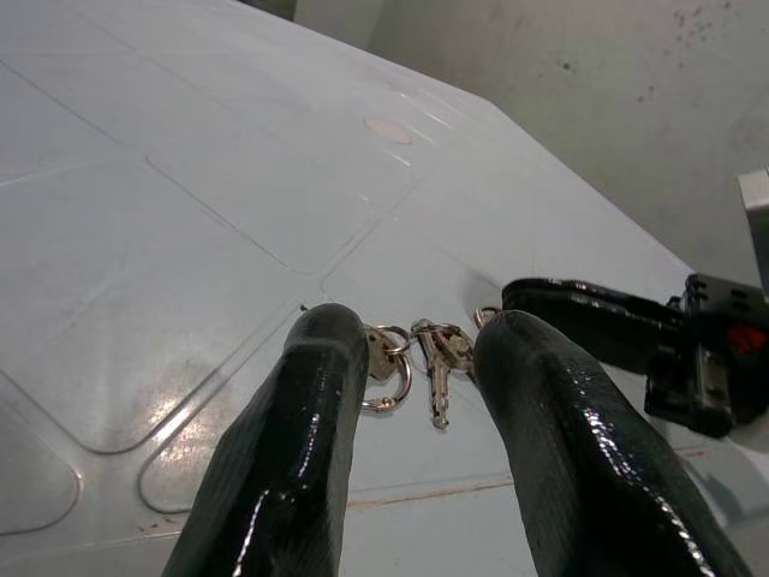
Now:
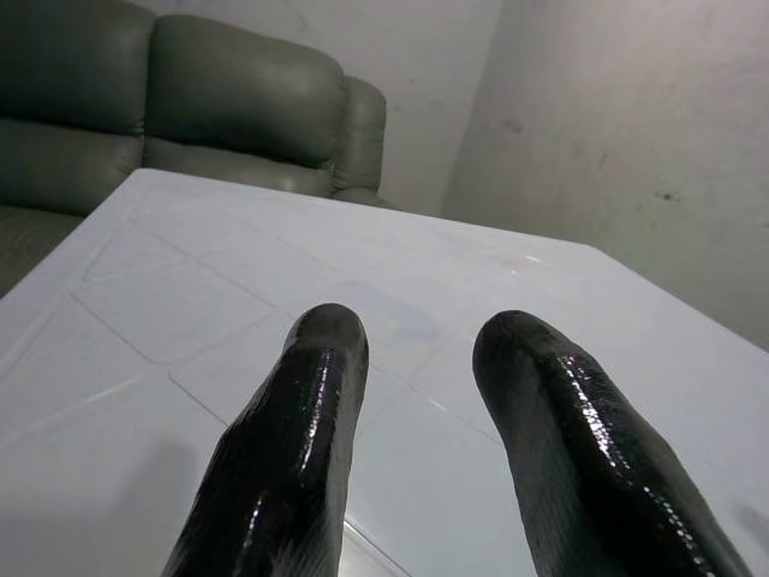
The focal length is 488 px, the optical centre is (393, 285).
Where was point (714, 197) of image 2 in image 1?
[606, 70]
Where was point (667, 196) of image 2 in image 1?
[566, 65]
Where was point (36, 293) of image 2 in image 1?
out of view
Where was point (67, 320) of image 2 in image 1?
out of view
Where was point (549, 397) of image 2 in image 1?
on the gripper
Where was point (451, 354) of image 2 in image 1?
[317, 125]
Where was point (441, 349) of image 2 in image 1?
[309, 120]
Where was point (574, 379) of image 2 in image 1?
on the gripper
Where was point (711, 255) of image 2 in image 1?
[592, 126]
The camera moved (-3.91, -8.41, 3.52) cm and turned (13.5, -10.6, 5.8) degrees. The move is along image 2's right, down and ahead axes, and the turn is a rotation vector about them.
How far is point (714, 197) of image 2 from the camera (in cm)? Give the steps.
Same point in image 1: (606, 70)
Lens distortion: small
Corrected for the turn = (606, 70) rotated by (-13.5, 10.6, -5.8) degrees = (683, 158)
Disparity in y = 158 - 197 = -39 px
Pixels from centre = 158 - 285 = -127 px
Depth = (focal length · move down - pixels from centre · move ahead) / disparity = (488 · (-8.41) - (-127) · 3.52) / (-39) = (-4104.08 - (-447.04)) / (-39) = -3657.04 / (-39) = 93.8 cm
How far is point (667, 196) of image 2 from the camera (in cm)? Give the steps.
Same point in image 1: (566, 65)
Lens distortion: small
Corrected for the turn = (566, 65) rotated by (-13.5, 10.6, -5.8) degrees = (639, 160)
Disparity in y = 160 - 196 = -36 px
Pixels from centre = 160 - 285 = -125 px
Depth = (focal length · move down - pixels from centre · move ahead) / disparity = (488 · (-8.41) - (-125) · 3.52) / (-36) = (-4104.08 - (-440)) / (-36) = -3664.08 / (-36) = 101.8 cm
